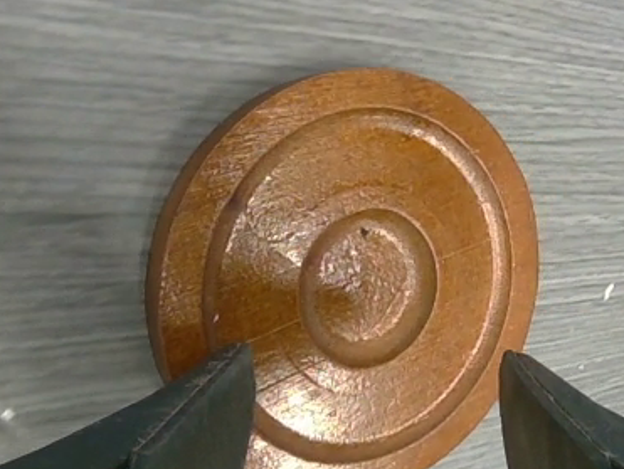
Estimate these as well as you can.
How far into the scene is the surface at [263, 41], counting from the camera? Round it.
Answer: Approximately 0.16 meters.
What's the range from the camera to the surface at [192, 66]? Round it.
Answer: Approximately 0.15 meters.
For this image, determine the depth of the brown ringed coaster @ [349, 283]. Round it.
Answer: Approximately 0.16 meters.
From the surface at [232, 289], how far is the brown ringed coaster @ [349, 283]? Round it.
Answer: Approximately 0.03 meters.
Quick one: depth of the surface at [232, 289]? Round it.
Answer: Approximately 0.15 meters.
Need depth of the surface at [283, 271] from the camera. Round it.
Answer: Approximately 0.15 meters.
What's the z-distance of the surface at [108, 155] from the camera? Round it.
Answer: Approximately 0.14 meters.
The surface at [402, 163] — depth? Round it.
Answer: Approximately 0.16 meters.
